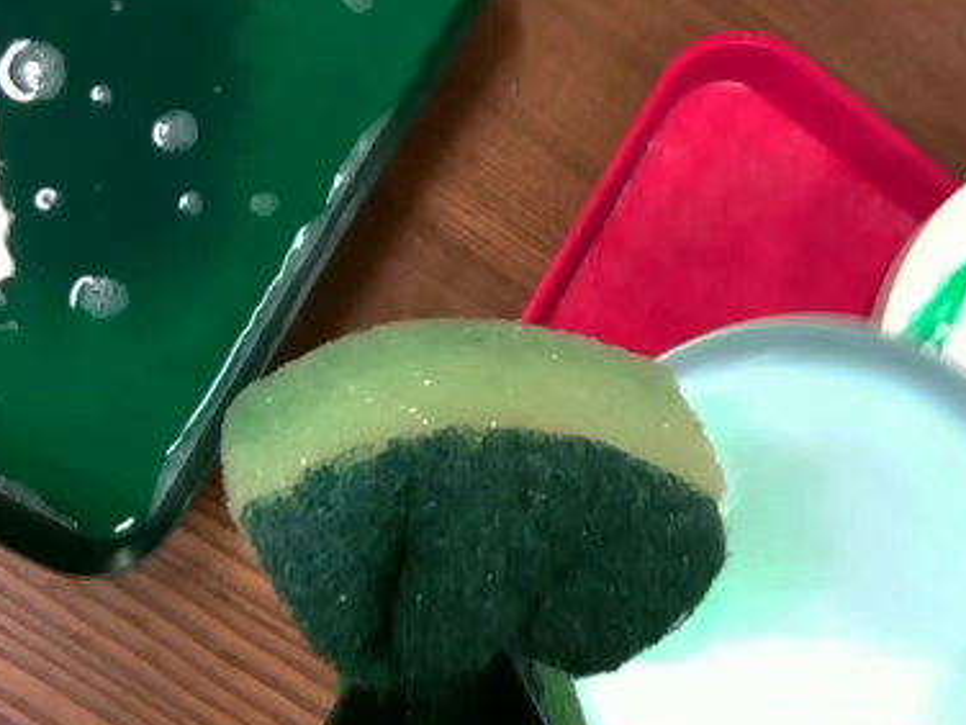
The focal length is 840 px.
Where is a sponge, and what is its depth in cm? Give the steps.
Pixel: (471, 469)
Edge pixels: (234, 513), (719, 486)
Span in pixels = √((719 − 234)² + (513 − 486)²) = 486 px
Actual span ≈ 4.7 cm
Distance from the camera = focal length × actual span ÷ span in pixels = 840 × 4.7 ÷ 486 = 8.1 cm
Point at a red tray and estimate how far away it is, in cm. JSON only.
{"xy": [761, 204], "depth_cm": 34.0}
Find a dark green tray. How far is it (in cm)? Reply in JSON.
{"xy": [8, 150], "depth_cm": 27.0}
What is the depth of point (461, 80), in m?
0.314
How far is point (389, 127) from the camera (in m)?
0.299
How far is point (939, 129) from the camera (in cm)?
37.0
